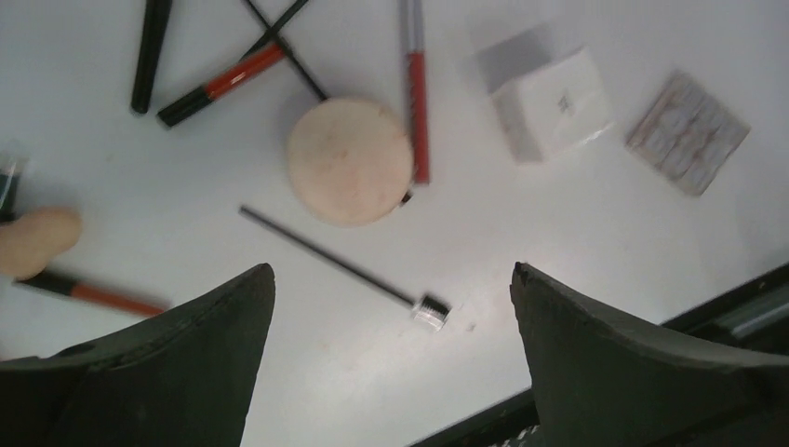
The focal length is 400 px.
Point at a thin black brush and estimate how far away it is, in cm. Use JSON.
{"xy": [345, 265], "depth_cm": 30.2}
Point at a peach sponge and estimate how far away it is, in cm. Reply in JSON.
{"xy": [37, 240], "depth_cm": 25.6}
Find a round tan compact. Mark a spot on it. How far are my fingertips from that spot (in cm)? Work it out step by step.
Where the fingertips would meet: at (392, 272), depth ≈ 14.9 cm
Round tan compact: at (350, 161), depth ≈ 27.3 cm
Ahead = object depth - fingertip depth = 27.3 - 14.9 = 12.4 cm
Right of the fingertips ≈ -3.0 cm
Down from the fingertips ≈ -6.1 cm
Distance = √(ahead² + right² + down²) = √(12.4² + (-3.0)² + (-6.1)²) = 14.1 cm
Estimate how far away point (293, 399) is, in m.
0.313
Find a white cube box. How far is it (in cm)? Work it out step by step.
Location: (552, 103)
Edges: (536, 69), (572, 148)
Apparent size = √((572 - 536)² + (148 - 69)²) = 87 px
Real size ≈ 5.5 cm
Distance from the camera = focal length × real size / apparent size = 400 × 5.5 / 87 = 25.3 cm
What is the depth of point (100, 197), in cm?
28.2
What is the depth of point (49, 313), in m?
0.288
